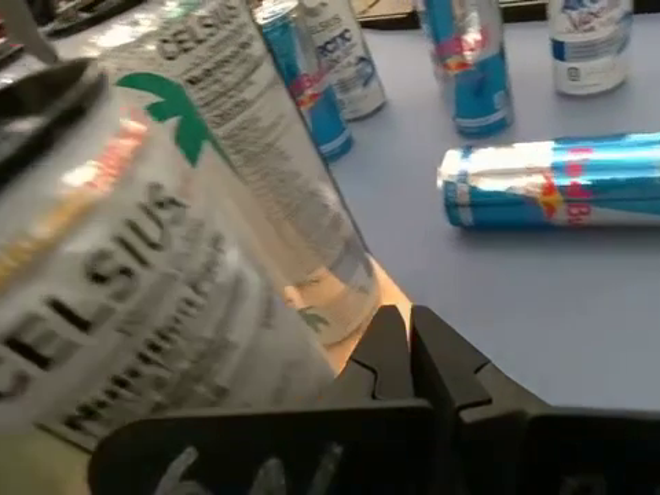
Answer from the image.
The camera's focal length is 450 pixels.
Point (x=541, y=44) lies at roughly 0.434 metres from the camera.
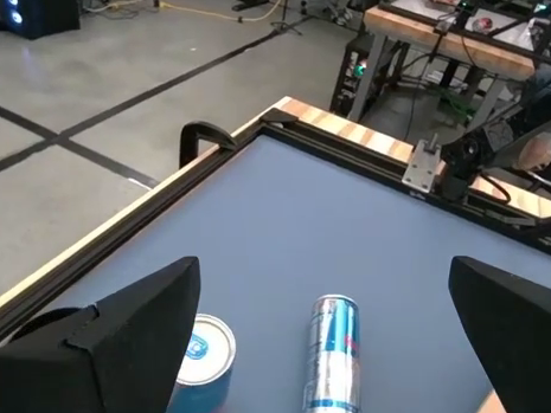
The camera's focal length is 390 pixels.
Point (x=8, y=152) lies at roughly 1.758 metres from the camera.
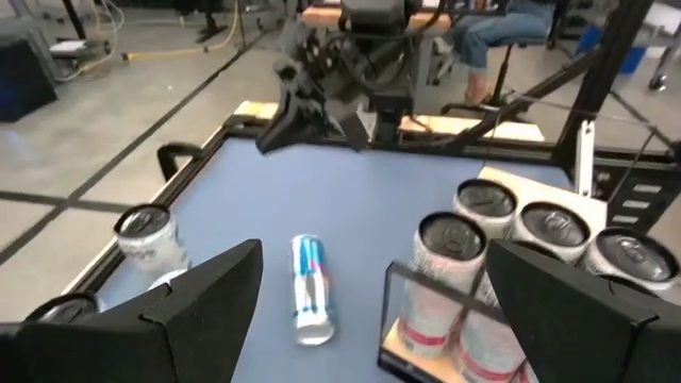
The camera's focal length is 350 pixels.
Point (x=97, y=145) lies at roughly 2.370 metres from the camera.
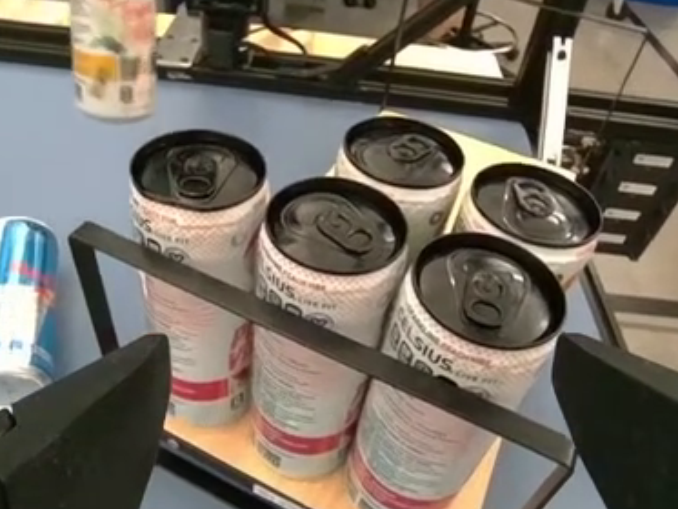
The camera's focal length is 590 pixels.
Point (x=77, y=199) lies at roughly 0.512 metres from the camera.
